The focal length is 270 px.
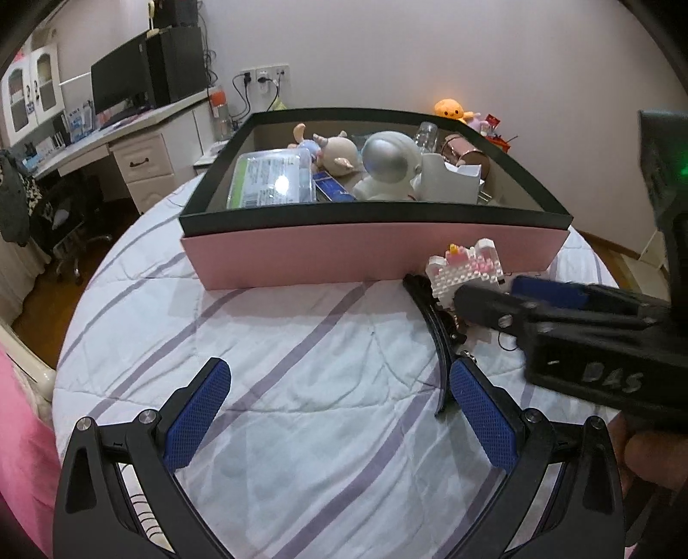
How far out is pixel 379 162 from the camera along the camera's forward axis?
176 mm

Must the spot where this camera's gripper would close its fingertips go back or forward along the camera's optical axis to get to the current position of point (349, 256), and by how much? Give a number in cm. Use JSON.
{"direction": "forward", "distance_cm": 2.2}

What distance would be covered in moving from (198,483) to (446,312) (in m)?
0.16

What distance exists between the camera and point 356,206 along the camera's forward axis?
13.2 cm

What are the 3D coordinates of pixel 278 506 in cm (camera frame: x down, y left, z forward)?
(9.9, 2.6, 8.4)

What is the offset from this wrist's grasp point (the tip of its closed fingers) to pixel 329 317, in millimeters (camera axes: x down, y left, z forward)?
(-15, 4, 22)

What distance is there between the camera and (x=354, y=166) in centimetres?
24.0

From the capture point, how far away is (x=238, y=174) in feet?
0.56

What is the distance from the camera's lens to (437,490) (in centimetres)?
8.9

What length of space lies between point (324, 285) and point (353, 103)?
1244 millimetres

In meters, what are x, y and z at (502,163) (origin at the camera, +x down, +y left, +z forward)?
(-0.129, -0.177, 0.223)

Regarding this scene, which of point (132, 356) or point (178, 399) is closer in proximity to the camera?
point (178, 399)

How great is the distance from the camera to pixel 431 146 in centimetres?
27.1

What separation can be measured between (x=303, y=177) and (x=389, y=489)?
18.6 cm

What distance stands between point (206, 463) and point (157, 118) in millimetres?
1038

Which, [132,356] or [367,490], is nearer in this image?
[367,490]

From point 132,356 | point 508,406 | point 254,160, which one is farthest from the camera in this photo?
point 254,160

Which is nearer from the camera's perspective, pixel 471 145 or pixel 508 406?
pixel 508 406

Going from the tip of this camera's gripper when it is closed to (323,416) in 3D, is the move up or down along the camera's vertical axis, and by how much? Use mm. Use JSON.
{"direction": "down", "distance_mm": 29}

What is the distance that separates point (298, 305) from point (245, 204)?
2.90 inches

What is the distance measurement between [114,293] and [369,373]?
0.20 m

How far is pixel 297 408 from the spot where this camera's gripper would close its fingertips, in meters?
0.04

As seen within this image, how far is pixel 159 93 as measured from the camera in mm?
703

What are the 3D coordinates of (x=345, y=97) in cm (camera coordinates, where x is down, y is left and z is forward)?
(-88.4, -3.8, 103.7)

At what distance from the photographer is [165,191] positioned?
885 mm

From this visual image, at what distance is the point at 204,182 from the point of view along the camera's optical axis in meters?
0.15

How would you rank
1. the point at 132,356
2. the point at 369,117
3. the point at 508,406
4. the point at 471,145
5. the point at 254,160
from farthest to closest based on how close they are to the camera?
the point at 369,117
the point at 471,145
the point at 254,160
the point at 132,356
the point at 508,406
